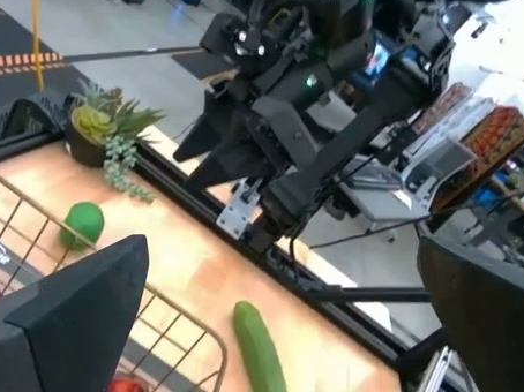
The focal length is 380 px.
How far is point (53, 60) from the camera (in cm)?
237.6
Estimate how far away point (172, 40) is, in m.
4.120
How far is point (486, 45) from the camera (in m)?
4.321
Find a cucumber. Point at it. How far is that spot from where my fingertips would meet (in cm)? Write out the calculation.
Where the fingertips would meet: pixel (282, 253), depth ≈ 11.0 cm
Cucumber: pixel (259, 351), depth ≈ 48.0 cm
Forward = object depth − fingertip depth = 48.0 − 11.0 = 37.0 cm
Right of the fingertips ≈ 0.5 cm
Down from the fingertips ≈ 19.1 cm
Straight-line distance = √(forward² + right² + down²) = √(37.0² + 0.5² + 19.1²) = 41.6 cm
